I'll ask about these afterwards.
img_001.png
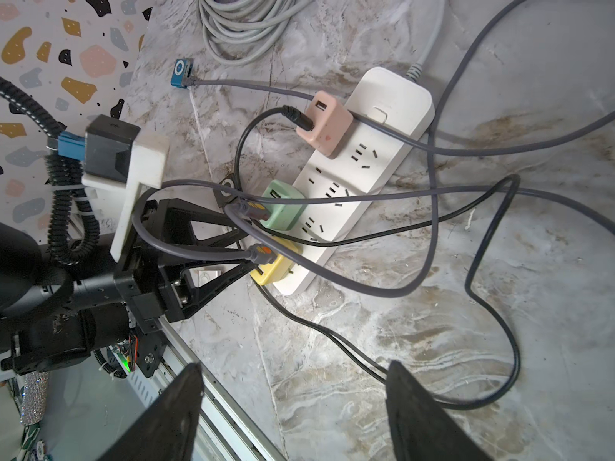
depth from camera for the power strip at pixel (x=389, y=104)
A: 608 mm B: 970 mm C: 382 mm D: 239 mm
D: 239 mm
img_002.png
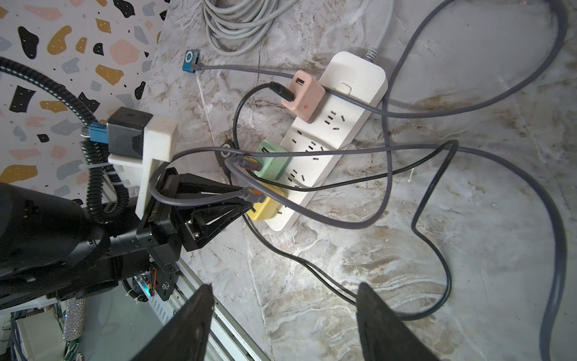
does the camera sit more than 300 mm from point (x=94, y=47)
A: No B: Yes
B: Yes
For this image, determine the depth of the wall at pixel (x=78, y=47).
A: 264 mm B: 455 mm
B: 455 mm
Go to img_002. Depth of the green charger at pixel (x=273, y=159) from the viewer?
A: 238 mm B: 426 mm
A: 238 mm
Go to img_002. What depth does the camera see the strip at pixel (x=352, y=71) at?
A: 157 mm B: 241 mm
B: 241 mm
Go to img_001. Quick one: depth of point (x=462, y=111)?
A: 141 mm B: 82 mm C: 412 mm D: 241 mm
D: 241 mm
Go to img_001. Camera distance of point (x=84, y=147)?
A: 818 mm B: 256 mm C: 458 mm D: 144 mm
D: 144 mm
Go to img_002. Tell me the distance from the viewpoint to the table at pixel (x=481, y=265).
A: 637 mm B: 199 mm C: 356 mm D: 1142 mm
B: 199 mm
